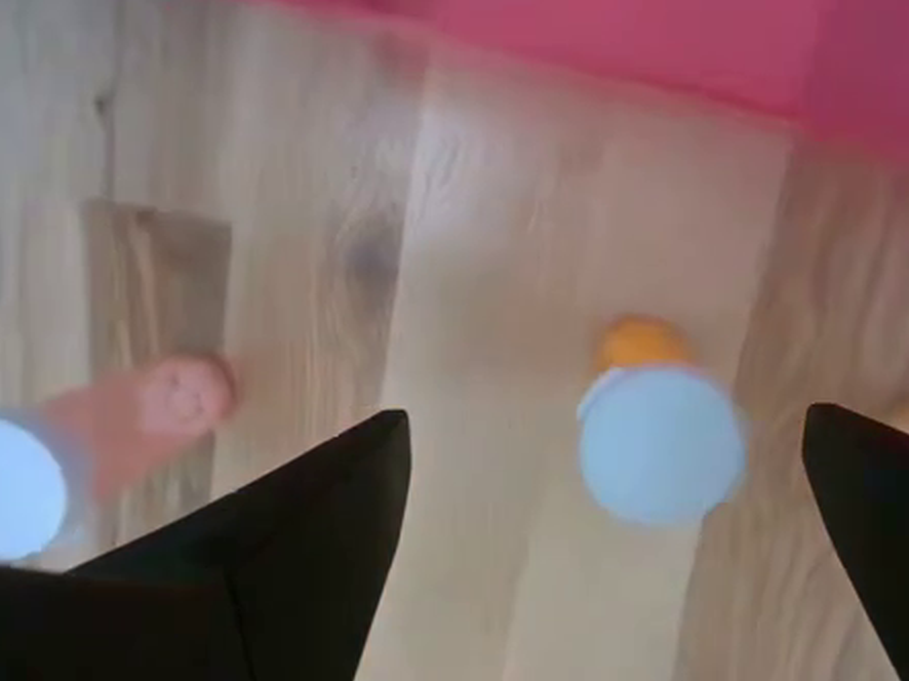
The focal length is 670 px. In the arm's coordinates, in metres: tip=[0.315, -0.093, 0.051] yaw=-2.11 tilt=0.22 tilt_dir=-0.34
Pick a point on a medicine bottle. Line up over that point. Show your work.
Medicine bottle: at (659, 446)
Where the gripper would land: (602, 436)
Gap right in the picture ≈ 0.009 m
Gap up in the picture ≈ -0.001 m
Picture right, in the arm's axes = (cos(yaw), sin(yaw)) = (cos(-2.11), sin(-2.11)) = (-0.513, -0.858)
Picture up, in the arm's axes = (-sin(yaw), cos(yaw)) = (0.858, -0.513)
Move = gap right · picture right + gap up · picture up = 0.009 · (-0.513, -0.858) + (-0.001) · (0.858, -0.513) = (-0.005, -0.007) m
Target = tip + move = (0.315, -0.093) + (-0.005, -0.007) = (0.310, -0.100) m
Distance to move = √((-0.005)² + (-0.007)²) = 0.009 m
Lined up to begin with (within 0.02 m)? 0.009 < 0.02, so yes
